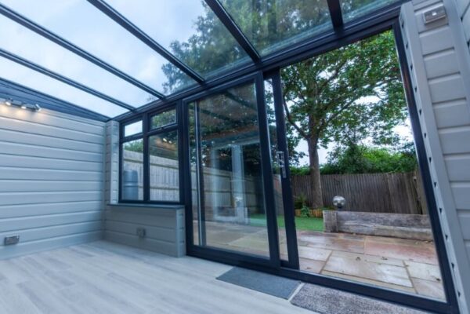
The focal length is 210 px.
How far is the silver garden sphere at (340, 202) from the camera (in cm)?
440.2
